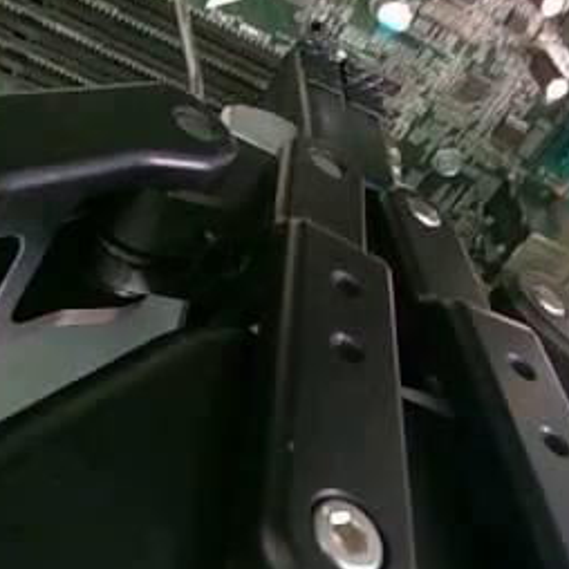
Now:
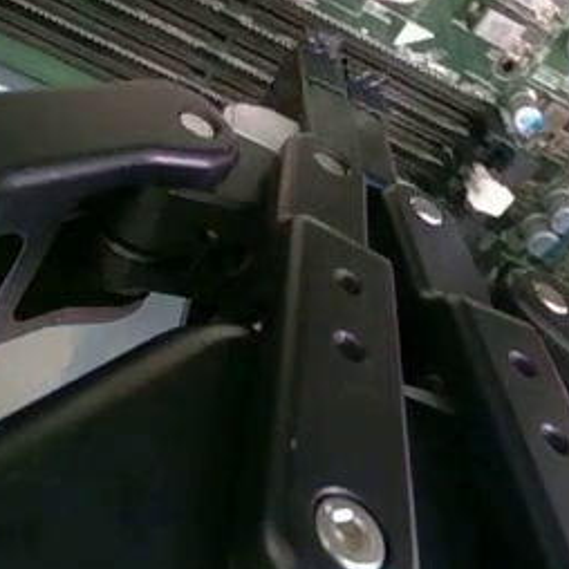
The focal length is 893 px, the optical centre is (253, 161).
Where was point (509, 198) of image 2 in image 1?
hidden
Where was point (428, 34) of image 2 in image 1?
out of view
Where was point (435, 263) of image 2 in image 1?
on the gripper
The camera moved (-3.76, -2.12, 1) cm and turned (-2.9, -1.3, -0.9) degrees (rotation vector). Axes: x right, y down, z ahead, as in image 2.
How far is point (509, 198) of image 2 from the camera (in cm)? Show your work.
Same point in image 1: hidden, so can't triangulate
Estimated depth: about 20.2 cm
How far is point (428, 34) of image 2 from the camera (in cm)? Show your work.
Same point in image 1: out of view, so can't triangulate
Estimated depth: about 19.9 cm
